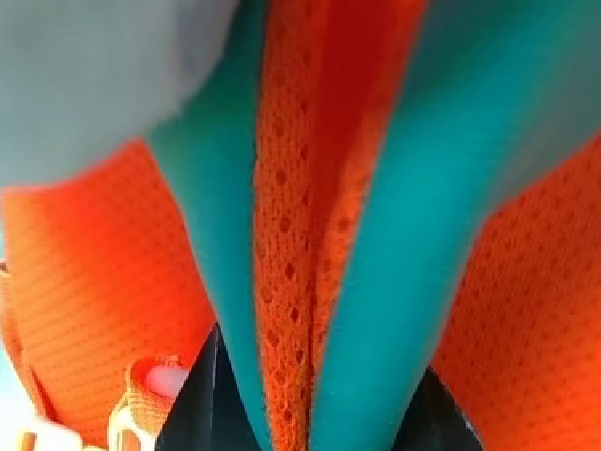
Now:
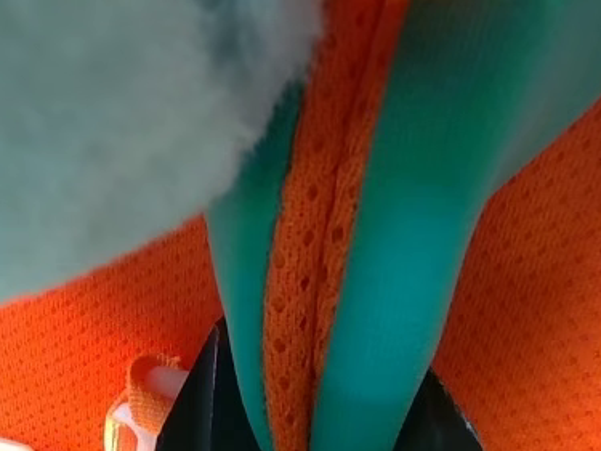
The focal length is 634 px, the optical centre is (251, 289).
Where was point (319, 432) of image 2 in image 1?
moved
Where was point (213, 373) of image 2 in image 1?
on the gripper
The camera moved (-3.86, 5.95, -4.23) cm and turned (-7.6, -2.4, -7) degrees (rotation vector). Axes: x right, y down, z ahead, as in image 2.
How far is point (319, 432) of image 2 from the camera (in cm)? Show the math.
In image 1: it moved, so can't triangulate
Depth ≈ 8.3 cm
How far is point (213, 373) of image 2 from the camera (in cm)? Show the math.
In image 1: it moves with the camera, so can't triangulate
Depth ≈ 9.8 cm
